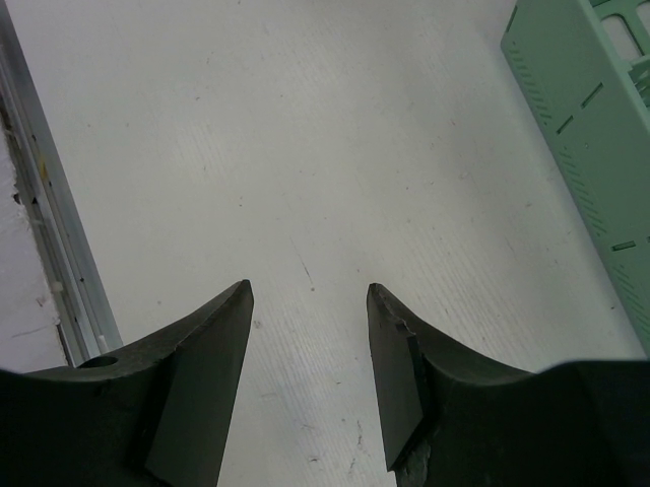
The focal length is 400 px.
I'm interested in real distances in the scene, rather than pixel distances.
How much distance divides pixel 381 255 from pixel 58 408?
9.65 inches

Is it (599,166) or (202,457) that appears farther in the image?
(599,166)

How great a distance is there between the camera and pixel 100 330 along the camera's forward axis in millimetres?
317

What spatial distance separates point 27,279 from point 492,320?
364mm

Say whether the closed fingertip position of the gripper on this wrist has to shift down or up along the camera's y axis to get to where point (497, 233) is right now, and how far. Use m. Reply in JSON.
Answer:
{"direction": "up", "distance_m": 0.027}

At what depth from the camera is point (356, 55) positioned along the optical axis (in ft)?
0.997

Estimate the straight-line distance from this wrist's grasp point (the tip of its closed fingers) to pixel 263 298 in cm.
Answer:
14.8

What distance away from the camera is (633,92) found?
181 millimetres

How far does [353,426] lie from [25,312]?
0.280 meters

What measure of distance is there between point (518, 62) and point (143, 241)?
1.000ft

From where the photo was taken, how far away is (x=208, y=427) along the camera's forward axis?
0.319 feet

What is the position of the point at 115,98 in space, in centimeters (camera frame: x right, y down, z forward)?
(-18.1, -13.0, 34.0)

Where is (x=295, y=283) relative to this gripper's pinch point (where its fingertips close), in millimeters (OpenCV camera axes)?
(-16, 8, 139)

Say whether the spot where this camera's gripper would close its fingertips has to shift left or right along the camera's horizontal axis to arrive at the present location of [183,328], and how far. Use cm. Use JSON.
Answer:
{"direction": "left", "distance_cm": 2.9}

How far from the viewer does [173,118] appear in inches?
12.85

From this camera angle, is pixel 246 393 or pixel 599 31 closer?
pixel 599 31

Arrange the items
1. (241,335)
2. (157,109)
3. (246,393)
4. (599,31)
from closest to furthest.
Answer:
1. (241,335)
2. (599,31)
3. (246,393)
4. (157,109)

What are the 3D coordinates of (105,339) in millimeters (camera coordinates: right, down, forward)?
(-176, 72, 314)

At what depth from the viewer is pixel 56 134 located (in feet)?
1.135

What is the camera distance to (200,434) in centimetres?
9.0

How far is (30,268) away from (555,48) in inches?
16.18

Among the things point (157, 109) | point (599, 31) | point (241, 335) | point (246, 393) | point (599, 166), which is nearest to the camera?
point (241, 335)

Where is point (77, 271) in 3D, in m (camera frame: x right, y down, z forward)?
(-0.208, 0.018, 0.332)

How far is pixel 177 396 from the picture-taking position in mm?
75

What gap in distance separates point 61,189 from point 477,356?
379mm

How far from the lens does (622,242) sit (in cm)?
22.5

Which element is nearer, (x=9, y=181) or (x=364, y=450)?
(x=364, y=450)
